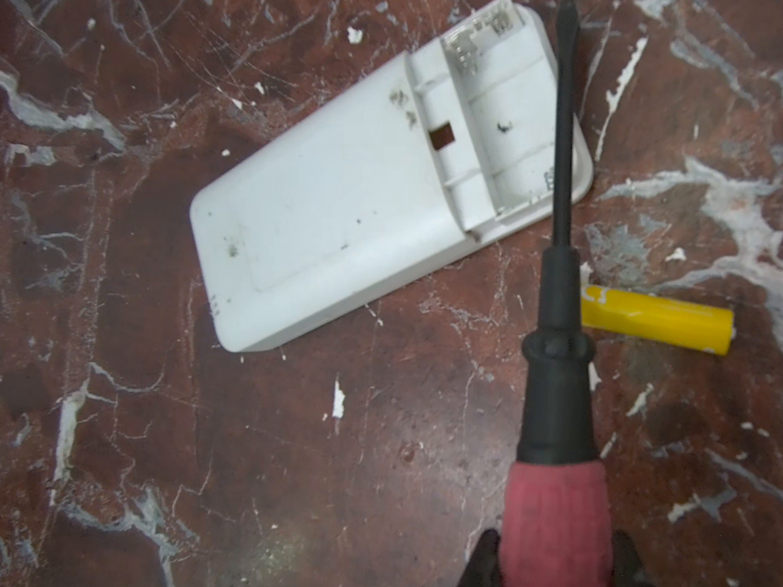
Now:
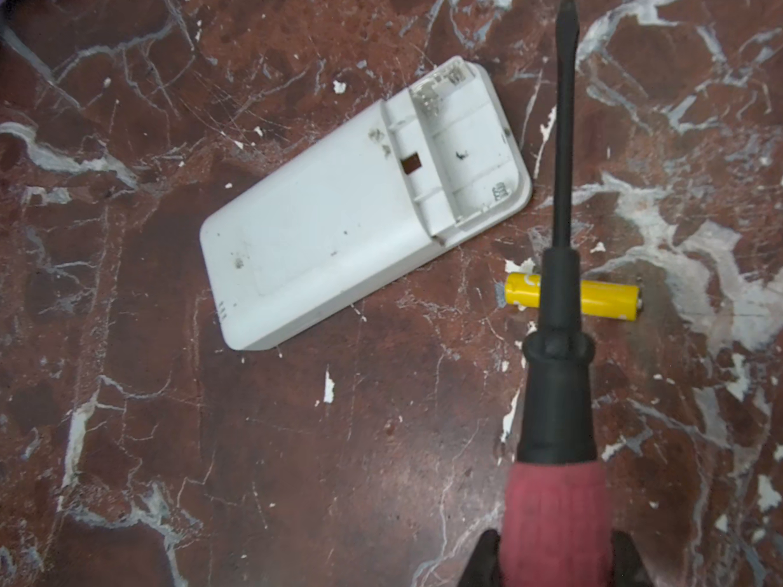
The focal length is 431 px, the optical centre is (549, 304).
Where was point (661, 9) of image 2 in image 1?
out of view
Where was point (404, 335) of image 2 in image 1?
[428, 346]
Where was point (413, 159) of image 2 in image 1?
[444, 131]
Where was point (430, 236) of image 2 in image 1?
[463, 230]
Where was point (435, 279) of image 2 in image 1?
[466, 280]
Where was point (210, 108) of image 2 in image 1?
[205, 58]
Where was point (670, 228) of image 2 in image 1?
[776, 235]
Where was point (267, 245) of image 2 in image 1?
[266, 231]
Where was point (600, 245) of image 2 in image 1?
[679, 252]
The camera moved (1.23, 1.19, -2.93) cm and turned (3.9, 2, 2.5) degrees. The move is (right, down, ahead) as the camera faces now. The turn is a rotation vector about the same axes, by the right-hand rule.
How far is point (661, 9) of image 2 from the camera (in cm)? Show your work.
Match in image 1: out of view, so can't triangulate
Depth by eye ~ 14.3 cm
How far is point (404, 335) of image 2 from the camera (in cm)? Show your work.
Match in image 1: (428, 346)
Lens distortion: small
With the camera's turn undone = (428, 346) rotated by (-3.9, -2, -2.5) degrees = (413, 382)
Parallax in y = 382 - 335 = 47 px
Pixels from centre = 382 - 304 = 78 px
Depth = (focal length * move down - pixels from centre * move ahead) / parallax = (431 * 1.19 - 78 * (-2.93)) / 47 = (512.89 - (-228.54)) / 47 = 741.43 / 47 = 15.8 cm
